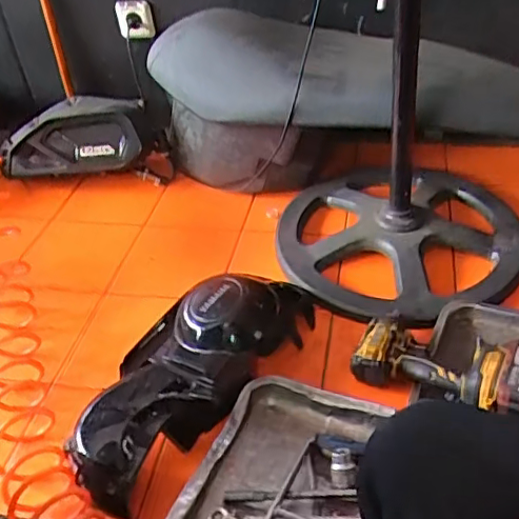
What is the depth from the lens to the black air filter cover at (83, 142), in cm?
134.4
